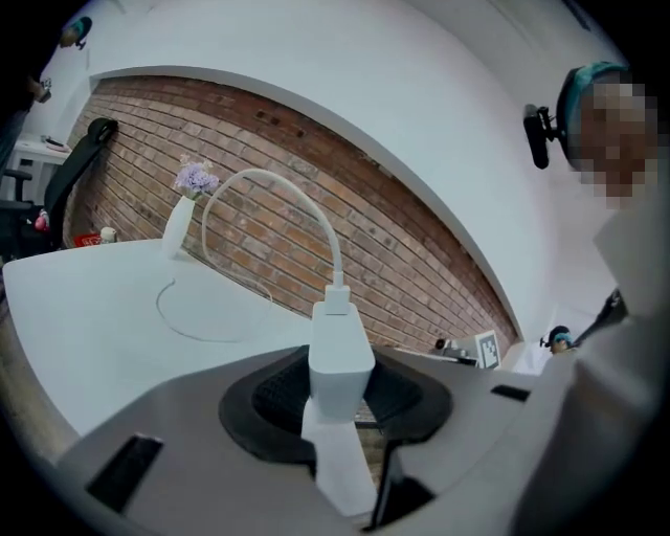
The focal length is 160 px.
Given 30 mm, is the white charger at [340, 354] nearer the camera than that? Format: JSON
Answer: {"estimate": false}
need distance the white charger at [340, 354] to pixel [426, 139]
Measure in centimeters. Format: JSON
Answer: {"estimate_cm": 74.4}
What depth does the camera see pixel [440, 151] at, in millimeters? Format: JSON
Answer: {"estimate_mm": 477}
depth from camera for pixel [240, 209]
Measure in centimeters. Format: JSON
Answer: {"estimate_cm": 52.3}
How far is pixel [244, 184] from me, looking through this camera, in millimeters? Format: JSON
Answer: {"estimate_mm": 508}
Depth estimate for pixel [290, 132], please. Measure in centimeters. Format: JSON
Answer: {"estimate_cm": 49.6}
